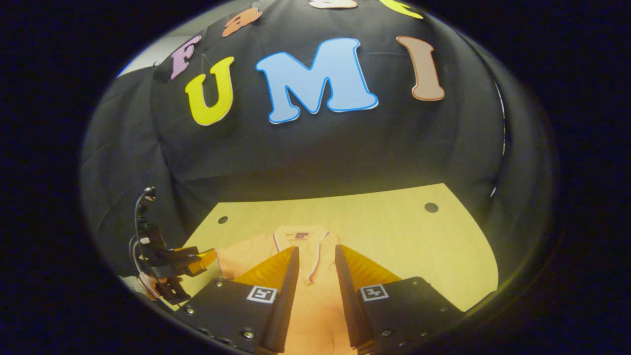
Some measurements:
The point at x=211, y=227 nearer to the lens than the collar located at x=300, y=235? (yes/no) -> no
